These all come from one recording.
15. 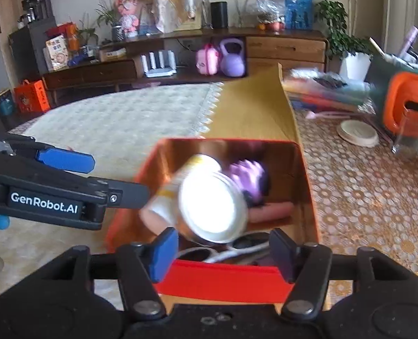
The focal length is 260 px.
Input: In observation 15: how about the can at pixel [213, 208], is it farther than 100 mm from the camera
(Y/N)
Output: Y.
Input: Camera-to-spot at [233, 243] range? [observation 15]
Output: 238 mm.
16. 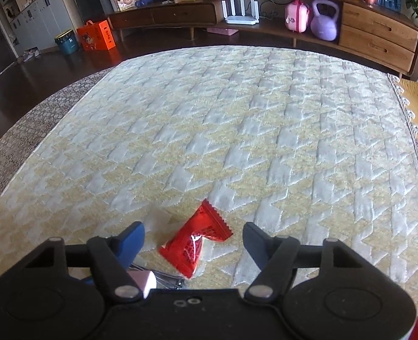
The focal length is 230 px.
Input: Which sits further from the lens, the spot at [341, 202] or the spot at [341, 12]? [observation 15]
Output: The spot at [341, 12].
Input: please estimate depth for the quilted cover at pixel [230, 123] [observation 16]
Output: 247 mm.
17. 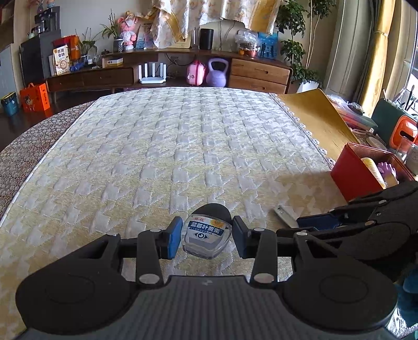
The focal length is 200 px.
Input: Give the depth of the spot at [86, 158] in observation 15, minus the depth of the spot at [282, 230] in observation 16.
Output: 54 mm.
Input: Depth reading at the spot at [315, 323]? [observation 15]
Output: 50 mm.
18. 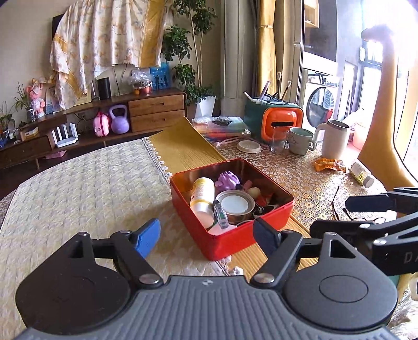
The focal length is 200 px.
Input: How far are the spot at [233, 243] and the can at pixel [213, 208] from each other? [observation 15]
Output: 39 mm.
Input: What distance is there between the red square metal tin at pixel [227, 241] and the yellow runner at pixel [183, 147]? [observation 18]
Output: 436 mm.
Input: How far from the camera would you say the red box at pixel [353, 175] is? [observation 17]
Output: 232 mm.
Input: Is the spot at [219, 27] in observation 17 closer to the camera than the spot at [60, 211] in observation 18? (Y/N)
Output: N.
